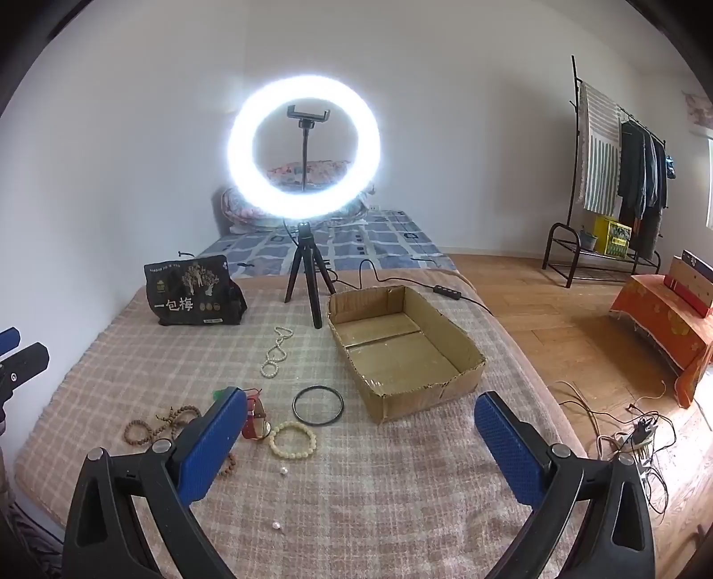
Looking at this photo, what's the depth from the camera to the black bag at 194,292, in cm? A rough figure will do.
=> Around 51 cm.
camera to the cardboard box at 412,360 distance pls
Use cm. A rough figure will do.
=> Roughly 43 cm.
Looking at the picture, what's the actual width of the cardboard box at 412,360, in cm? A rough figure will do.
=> Best guess: 18 cm.
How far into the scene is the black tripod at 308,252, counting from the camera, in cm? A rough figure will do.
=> Roughly 52 cm from the viewpoint.
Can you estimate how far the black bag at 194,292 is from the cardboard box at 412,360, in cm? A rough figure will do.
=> I'd say 46 cm.
